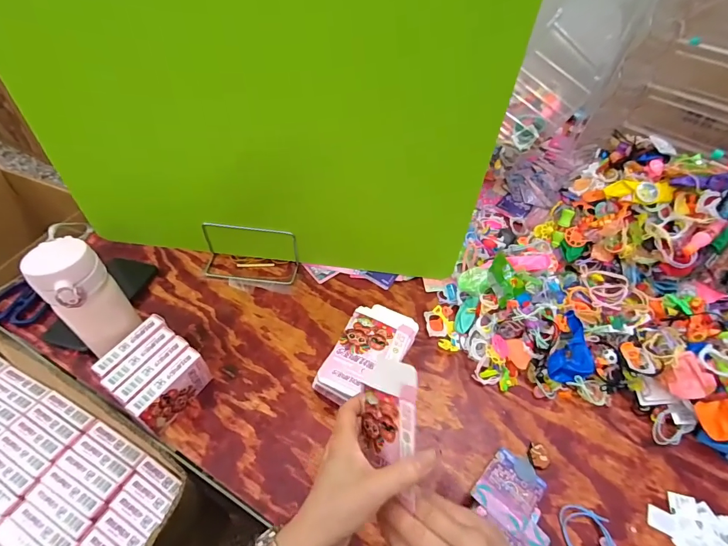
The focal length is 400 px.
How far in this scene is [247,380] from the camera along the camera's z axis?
1.779 ft

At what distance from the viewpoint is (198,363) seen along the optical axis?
0.493 meters

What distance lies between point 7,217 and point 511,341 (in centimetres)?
128.4

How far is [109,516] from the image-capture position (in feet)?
1.560

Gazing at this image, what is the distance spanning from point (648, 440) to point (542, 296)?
8.76 inches

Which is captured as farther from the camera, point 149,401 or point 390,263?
point 390,263

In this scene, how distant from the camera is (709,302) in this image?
56.9cm

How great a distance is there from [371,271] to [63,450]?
1.636ft

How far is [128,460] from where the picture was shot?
1.690 ft

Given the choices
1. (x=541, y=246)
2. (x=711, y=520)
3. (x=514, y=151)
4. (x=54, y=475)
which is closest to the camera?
(x=711, y=520)

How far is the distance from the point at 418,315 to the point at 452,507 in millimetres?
311

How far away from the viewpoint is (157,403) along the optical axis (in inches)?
18.06

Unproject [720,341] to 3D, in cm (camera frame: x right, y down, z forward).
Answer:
(48.2, 9.2, 53.5)

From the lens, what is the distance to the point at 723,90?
828 mm

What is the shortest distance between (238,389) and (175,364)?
3.63 inches

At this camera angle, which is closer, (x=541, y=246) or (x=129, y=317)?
(x=129, y=317)

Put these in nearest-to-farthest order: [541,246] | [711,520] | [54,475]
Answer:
[711,520], [54,475], [541,246]

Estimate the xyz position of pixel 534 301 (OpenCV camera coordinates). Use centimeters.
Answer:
(25.5, 4.3, 59.3)

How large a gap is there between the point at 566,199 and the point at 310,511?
0.602m

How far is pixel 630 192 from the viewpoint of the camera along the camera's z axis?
1.985 ft

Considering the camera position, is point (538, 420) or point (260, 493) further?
point (538, 420)

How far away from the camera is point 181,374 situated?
47.7 centimetres

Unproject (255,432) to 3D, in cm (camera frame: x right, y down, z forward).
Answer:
(-13.6, 20.0, 49.7)
